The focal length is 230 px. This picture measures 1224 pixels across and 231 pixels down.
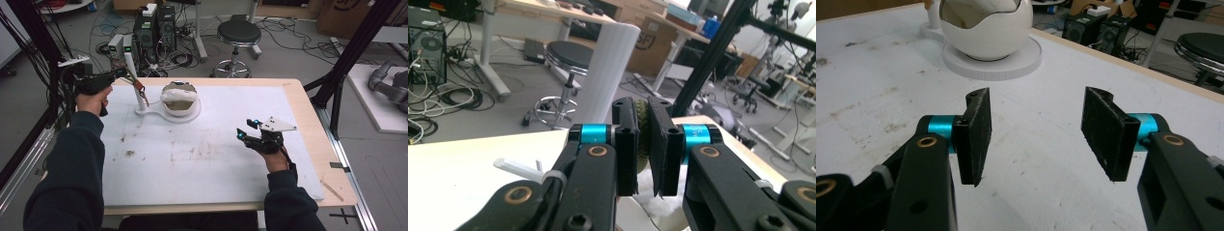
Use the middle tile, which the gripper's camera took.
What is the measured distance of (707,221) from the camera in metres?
0.072

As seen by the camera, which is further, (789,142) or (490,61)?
(789,142)

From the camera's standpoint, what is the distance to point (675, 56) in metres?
2.331

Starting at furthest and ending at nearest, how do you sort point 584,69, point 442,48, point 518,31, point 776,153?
point 776,153
point 518,31
point 442,48
point 584,69

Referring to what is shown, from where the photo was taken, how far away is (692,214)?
0.075 metres

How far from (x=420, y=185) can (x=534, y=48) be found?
2.142 m

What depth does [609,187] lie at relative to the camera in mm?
59

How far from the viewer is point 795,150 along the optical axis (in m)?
2.641

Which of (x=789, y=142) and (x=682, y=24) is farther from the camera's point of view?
(x=789, y=142)

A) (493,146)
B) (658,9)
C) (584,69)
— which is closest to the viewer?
(493,146)

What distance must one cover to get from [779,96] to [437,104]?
4584 mm

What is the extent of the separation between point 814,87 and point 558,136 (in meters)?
2.591

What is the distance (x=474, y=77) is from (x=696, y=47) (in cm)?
216.6

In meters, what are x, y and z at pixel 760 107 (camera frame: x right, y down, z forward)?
(2.414, -0.137, 3.601)

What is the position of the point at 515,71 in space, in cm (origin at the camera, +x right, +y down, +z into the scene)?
(-77.8, -35.4, 185.0)

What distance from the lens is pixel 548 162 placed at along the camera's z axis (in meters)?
0.364

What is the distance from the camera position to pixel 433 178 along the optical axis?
28.3 cm

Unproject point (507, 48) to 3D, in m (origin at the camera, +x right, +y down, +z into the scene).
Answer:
(-0.973, -0.628, 2.149)

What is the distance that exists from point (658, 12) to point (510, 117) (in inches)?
84.38

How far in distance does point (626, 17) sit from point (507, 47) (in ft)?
4.494

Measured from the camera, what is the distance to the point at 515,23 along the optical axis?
1.708 m

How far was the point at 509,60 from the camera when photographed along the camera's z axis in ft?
6.468

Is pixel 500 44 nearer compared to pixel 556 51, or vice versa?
pixel 556 51
